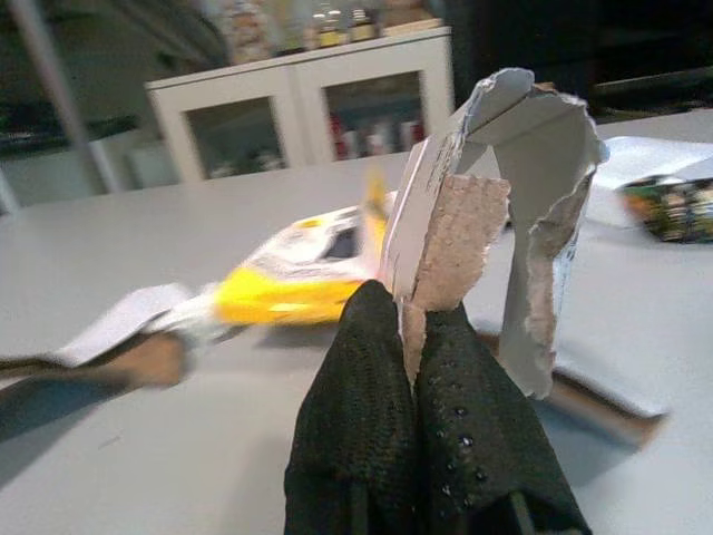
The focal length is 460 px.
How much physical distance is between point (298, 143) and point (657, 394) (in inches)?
39.96

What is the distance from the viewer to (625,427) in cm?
17.3

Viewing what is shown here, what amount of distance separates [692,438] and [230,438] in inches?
7.58

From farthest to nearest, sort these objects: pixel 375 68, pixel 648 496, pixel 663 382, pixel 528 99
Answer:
pixel 375 68, pixel 663 382, pixel 648 496, pixel 528 99

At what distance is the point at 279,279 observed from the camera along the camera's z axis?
28.4cm

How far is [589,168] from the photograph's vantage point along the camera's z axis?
78 mm

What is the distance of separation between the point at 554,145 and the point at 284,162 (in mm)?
1142

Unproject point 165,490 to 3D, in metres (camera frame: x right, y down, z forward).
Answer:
(-0.081, 0.092, 0.190)

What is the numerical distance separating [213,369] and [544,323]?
0.738 feet

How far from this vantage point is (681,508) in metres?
0.151

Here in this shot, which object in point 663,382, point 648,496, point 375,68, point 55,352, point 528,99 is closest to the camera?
point 528,99

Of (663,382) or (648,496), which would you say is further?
(663,382)

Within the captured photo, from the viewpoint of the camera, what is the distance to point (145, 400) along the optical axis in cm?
25.0

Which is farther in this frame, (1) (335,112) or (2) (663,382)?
(1) (335,112)

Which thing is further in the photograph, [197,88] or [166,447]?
[197,88]

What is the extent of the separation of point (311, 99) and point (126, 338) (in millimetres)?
885

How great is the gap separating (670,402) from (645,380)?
0.047 ft

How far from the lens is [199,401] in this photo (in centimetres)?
24.1

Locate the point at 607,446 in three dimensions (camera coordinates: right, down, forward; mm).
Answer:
(97, 68, 176)

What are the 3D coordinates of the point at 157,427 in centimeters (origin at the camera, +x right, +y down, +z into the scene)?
(-10.2, 7.8, 22.8)

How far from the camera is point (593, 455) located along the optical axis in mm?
173

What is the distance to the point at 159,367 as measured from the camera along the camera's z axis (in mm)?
263

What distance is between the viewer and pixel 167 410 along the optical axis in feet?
0.783
